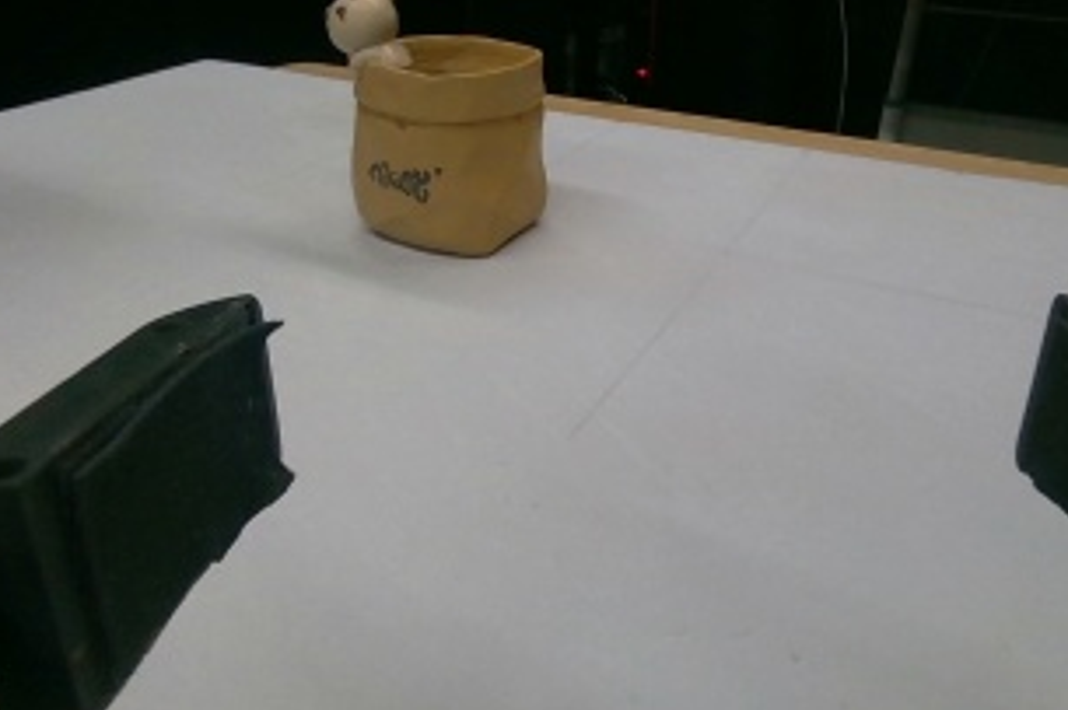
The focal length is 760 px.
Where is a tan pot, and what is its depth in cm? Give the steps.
Position in the image: (446, 134)
Edge pixels: (355, 145), (541, 145)
Apparent span = 541 - 355 = 186 px
True span ≈ 7.8 cm
Depth = focal length · true span / apparent span = 760 · 7.8 / 186 = 31.9 cm
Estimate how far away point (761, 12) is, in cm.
162.8
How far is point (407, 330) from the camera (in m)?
0.273
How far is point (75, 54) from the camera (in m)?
1.224
